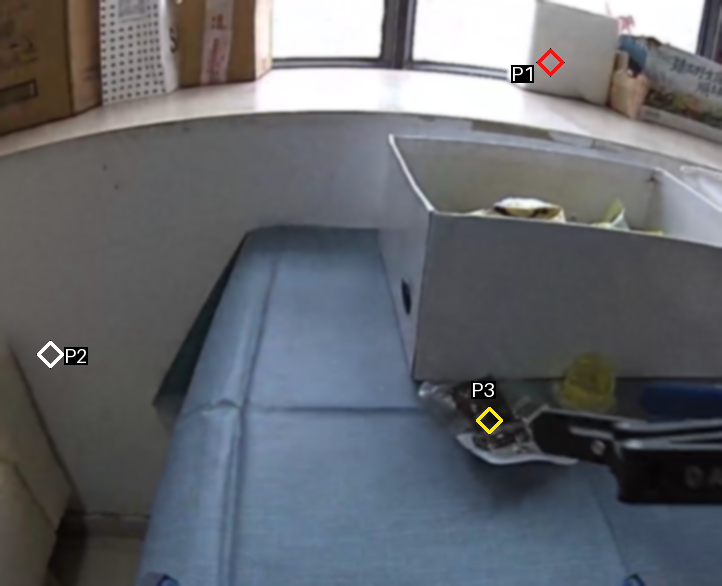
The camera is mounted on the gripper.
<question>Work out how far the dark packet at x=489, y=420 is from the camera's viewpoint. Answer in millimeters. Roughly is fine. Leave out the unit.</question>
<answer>297</answer>
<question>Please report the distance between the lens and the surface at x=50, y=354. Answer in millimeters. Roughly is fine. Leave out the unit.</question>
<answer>651</answer>
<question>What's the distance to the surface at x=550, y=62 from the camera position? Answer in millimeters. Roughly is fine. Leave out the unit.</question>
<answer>828</answer>
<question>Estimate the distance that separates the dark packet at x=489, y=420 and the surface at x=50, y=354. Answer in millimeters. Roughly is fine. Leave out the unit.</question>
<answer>631</answer>
